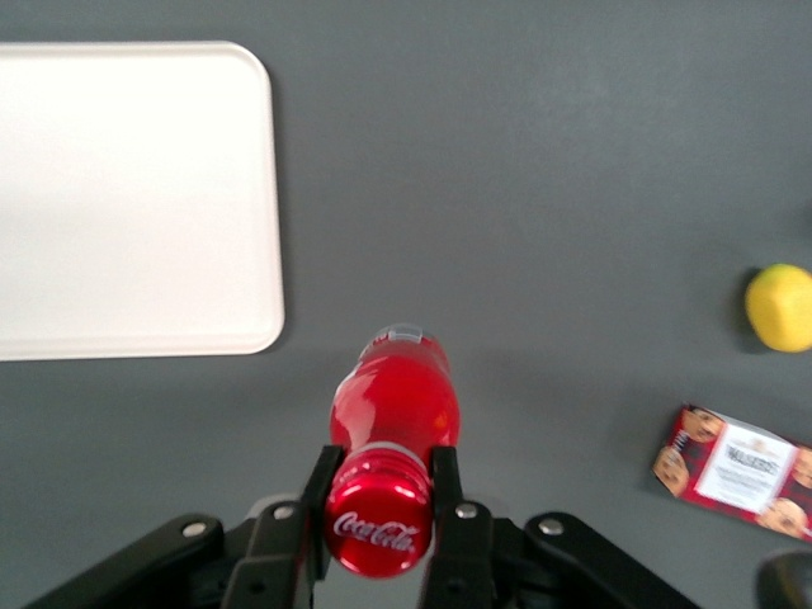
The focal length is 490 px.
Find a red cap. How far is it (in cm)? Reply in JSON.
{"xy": [378, 519], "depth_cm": 11.4}
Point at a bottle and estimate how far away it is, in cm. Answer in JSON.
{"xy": [396, 409], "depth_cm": 16.0}
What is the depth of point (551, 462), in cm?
45.7
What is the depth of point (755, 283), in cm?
42.7
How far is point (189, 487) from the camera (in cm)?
44.6
